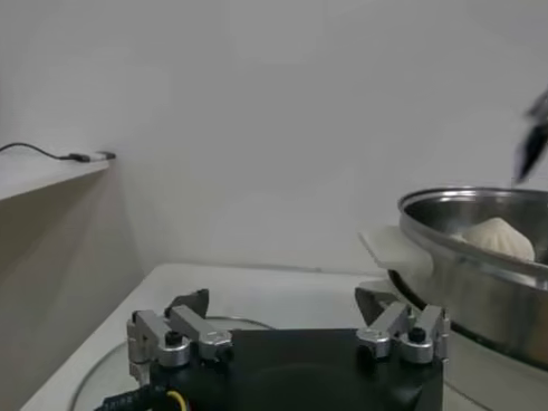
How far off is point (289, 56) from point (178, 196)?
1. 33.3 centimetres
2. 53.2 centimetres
1.

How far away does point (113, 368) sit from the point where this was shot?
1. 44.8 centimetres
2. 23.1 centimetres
1.

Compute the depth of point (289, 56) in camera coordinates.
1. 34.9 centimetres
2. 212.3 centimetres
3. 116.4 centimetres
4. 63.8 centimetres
4.

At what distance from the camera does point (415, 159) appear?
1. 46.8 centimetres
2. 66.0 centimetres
2.

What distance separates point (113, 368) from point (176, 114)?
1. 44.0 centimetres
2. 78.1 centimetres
1.

